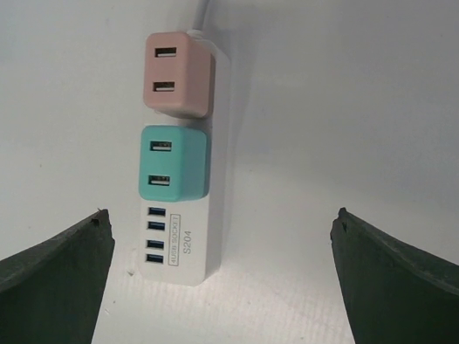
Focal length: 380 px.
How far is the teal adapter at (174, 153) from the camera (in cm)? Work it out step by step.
Real size ~ 3.9 cm
Opposite edges: (172, 202), (176, 126)
Size in pixels = sqrt((176 - 172)**2 + (202 - 126)**2) = 76 px
Distance from the camera = focal length * real size / size in pixels = 380 * 3.9 / 76 = 19.5 cm
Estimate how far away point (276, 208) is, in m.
0.256
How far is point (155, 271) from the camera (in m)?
0.247
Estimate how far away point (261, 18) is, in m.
0.258
